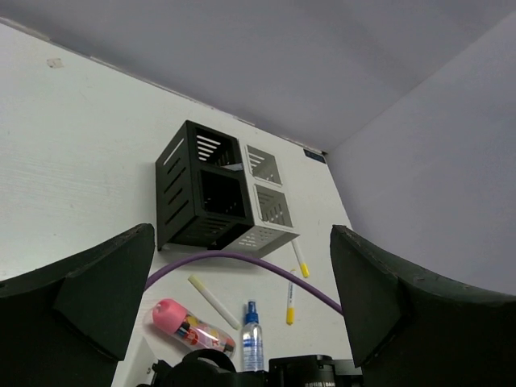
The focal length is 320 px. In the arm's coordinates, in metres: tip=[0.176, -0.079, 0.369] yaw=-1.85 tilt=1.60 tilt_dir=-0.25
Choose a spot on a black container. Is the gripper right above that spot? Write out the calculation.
Black container: at (219, 221)
Where the gripper would land: (51, 373)
Gap right in the picture ≈ 0.128 m
Gap up in the picture ≈ 0.207 m
Picture right, in the arm's axes = (cos(yaw), sin(yaw)) = (cos(-1.85), sin(-1.85)) = (-0.276, -0.961)
Picture up, in the arm's axes = (-sin(yaw), cos(yaw)) = (0.961, -0.276)
Move = gap right · picture right + gap up · picture up = 0.128 · (-0.276, -0.961) + 0.207 · (0.961, -0.276) = (0.164, -0.180) m
Target = tip + move = (0.176, -0.079) + (0.164, -0.180) = (0.340, -0.259) m
Length of the move = √(0.164² + (-0.180)²) = 0.244 m
Lined up (within 0.02 m)? 0.244 ≥ 0.02, so no
